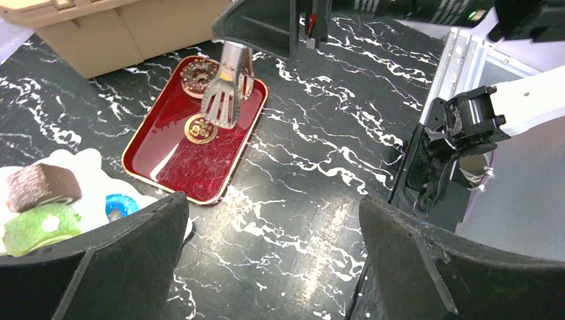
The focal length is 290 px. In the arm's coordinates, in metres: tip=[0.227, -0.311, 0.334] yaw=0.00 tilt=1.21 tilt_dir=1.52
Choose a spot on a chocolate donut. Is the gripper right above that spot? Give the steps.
Chocolate donut: at (198, 73)
Going straight down, the gripper lands at: (250, 240)
Error right in the image ≈ -0.098 m
Error up in the image ≈ 0.279 m
Image right, in the arm's axes = (cos(yaw), sin(yaw)) = (cos(0.00), sin(0.00)) = (1.000, 0.000)
Image up, in the arm's axes = (-sin(yaw), cos(yaw)) = (0.000, 1.000)
Move = error right × image right + error up × image up = -0.098 × (1.000, 0.000) + 0.279 × (0.000, 1.000) = (-0.098, 0.279) m
New position = tip + move = (0.227, -0.311) + (-0.098, 0.279) = (0.129, -0.032) m
Distance to move = √((-0.098)² + 0.279²) = 0.296 m
Lined up (within 0.02 m)? 0.296 ≥ 0.02, so no
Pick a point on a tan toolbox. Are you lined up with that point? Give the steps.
Tan toolbox: at (104, 35)
Going straight down, the gripper lands at: (250, 240)
Error right in the image ≈ -0.227 m
Error up in the image ≈ 0.286 m
Image right, in the arm's axes = (cos(yaw), sin(yaw)) = (cos(0.00), sin(0.00)) = (1.000, 0.000)
Image up, in the arm's axes = (-sin(yaw), cos(yaw)) = (0.000, 1.000)
Move = error right × image right + error up × image up = -0.227 × (1.000, 0.000) + 0.286 × (0.000, 1.000) = (-0.227, 0.286) m
New position = tip + move = (0.227, -0.311) + (-0.227, 0.286) = (0.000, -0.025) m
Distance to move = √((-0.227)² + 0.286²) = 0.365 m
Lined up (within 0.02 m)? 0.365 ≥ 0.02, so no
